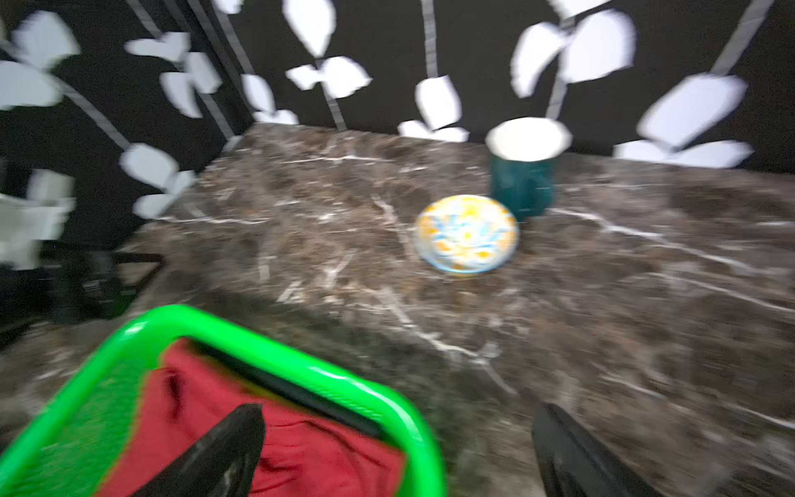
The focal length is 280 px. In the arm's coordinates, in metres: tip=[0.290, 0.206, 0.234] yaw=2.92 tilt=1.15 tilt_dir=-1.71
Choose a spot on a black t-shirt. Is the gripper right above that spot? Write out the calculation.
Black t-shirt: at (292, 384)
Going straight down, the gripper lands at: (431, 455)
Error right in the image ≈ -0.123 m
Error up in the image ≈ 0.052 m
Image right, in the arm's axes = (cos(yaw), sin(yaw)) = (cos(2.92), sin(2.92)) = (-0.976, 0.220)
Image up, in the arm's axes = (-sin(yaw), cos(yaw)) = (-0.220, -0.976)
Move = error right × image right + error up × image up = -0.123 × (-0.976, 0.220) + 0.052 × (-0.220, -0.976) = (0.109, -0.078) m
New position = tip + move = (0.290, 0.206) + (0.109, -0.078) = (0.399, 0.128) m
Length of the move = √(0.109² + (-0.078)²) = 0.134 m
Lined up (within 0.02 m)? 0.134 ≥ 0.02, so no
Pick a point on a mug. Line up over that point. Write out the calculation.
Mug: at (522, 185)
Going straight down, the gripper lands at: (431, 455)
Error right in the image ≈ 0.131 m
Error up in the image ≈ 0.255 m
Image right, in the arm's axes = (cos(yaw), sin(yaw)) = (cos(2.92), sin(2.92)) = (-0.976, 0.220)
Image up, in the arm's axes = (-sin(yaw), cos(yaw)) = (-0.220, -0.976)
Move = error right × image right + error up × image up = 0.131 × (-0.976, 0.220) + 0.255 × (-0.220, -0.976) = (-0.184, -0.220) m
New position = tip + move = (0.290, 0.206) + (-0.184, -0.220) = (0.106, -0.014) m
Length of the move = √((-0.184)² + (-0.220)²) = 0.287 m
Lined up to begin with (within 0.02 m)? 0.287 ≥ 0.02, so no
